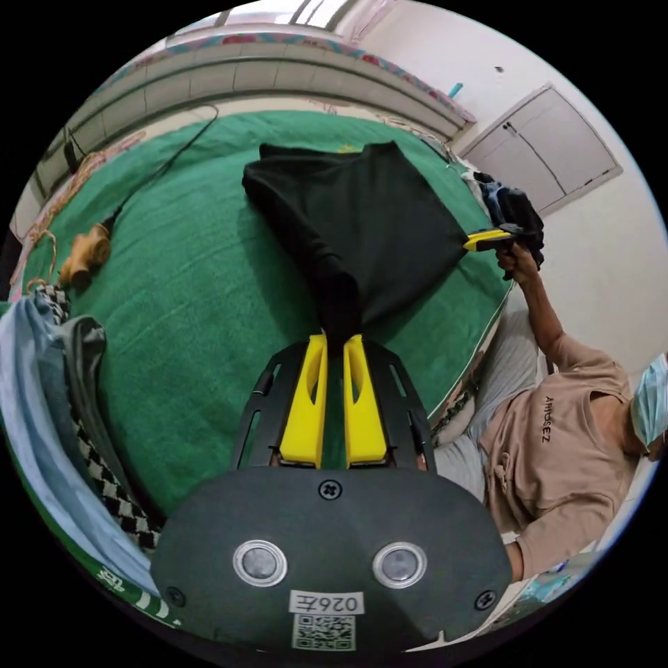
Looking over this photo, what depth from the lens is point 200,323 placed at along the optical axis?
0.546ft

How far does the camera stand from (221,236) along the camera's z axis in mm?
187

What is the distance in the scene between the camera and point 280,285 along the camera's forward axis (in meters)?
0.203

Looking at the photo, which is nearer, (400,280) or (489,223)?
(400,280)

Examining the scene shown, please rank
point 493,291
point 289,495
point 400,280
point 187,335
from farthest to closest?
1. point 493,291
2. point 400,280
3. point 187,335
4. point 289,495

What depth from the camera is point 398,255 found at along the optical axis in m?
0.244

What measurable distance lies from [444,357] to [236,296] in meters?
0.286

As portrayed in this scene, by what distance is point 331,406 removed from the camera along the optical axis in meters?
0.198

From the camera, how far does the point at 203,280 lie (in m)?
0.173

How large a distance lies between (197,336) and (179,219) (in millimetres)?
161

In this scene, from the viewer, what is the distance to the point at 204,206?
0.183 meters

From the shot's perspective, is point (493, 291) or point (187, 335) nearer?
point (187, 335)

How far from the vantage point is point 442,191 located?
42.0cm

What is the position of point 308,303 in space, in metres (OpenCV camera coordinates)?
(-0.033, -0.040, 0.210)

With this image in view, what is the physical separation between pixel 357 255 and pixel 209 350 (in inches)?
7.68

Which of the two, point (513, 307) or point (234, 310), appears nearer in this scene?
point (234, 310)

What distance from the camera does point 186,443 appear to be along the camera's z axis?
14.0cm

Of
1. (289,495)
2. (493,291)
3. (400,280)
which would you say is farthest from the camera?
(493,291)

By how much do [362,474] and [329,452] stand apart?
0.164 m

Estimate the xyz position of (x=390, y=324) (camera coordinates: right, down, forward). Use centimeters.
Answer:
(6.4, -1.9, 24.0)

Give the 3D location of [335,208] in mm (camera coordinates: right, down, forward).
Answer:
(-4, -169, 220)

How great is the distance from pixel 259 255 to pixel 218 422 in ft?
0.594

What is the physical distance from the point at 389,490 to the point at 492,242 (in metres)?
0.423
